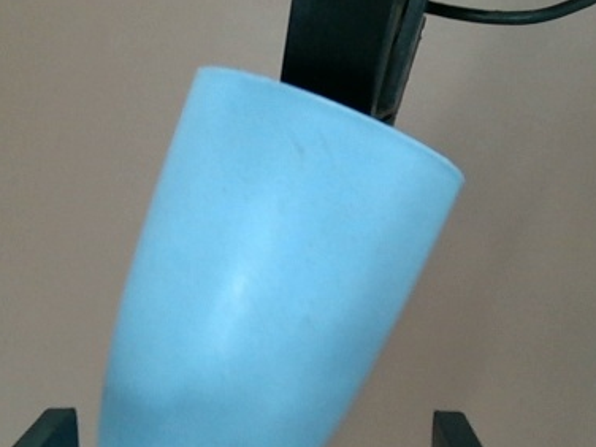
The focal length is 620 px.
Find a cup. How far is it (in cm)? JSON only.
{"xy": [297, 216], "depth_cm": 14.9}
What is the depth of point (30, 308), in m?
0.602
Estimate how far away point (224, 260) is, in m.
0.153
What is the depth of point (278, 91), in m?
0.147
